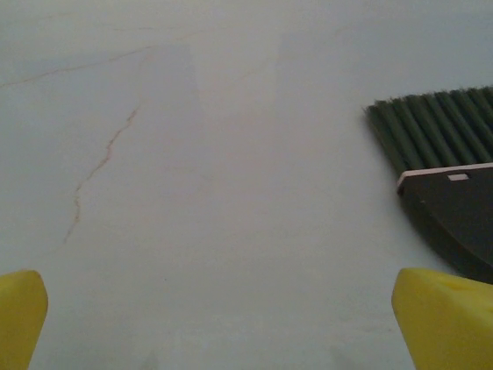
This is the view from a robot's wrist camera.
the brush at (449, 177) sideways distance from gripper: 10.2 cm right
fingertip approach distance the brush at (449, 177): 6.4 cm
